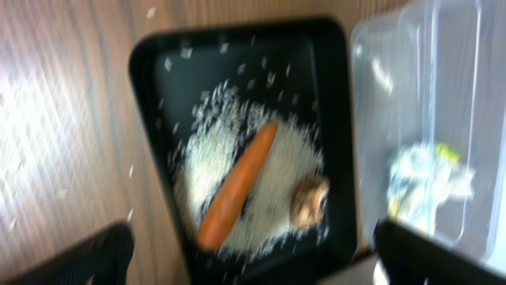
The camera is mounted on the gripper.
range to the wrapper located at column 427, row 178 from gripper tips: 12 inches
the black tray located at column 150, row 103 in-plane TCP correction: left: 3 inches, then up: 0 inches
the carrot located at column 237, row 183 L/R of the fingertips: left
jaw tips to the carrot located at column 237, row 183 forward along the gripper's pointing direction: 5 inches
